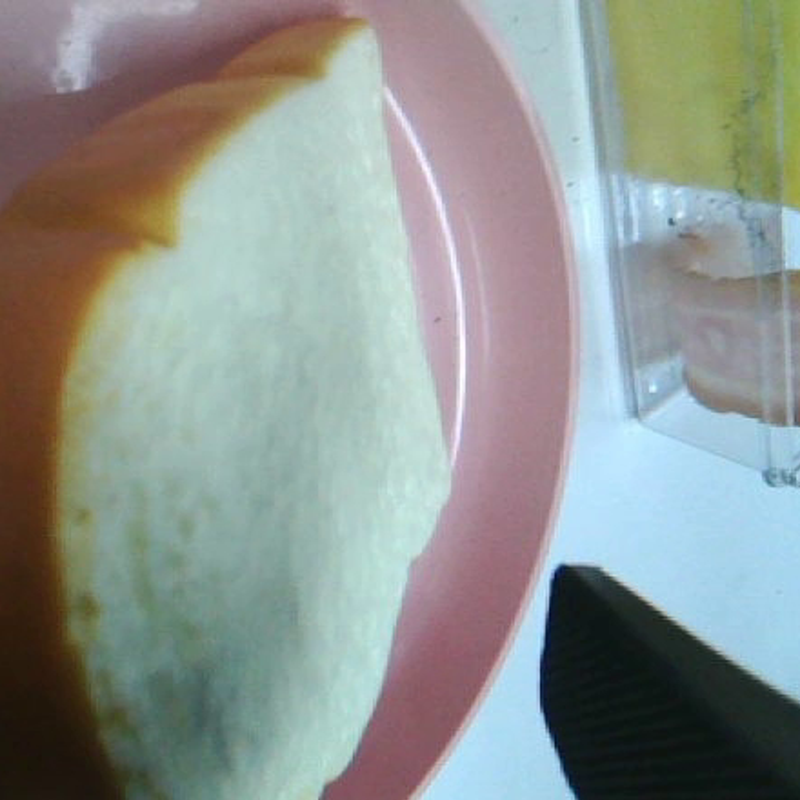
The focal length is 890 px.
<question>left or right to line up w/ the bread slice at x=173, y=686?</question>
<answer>left</answer>
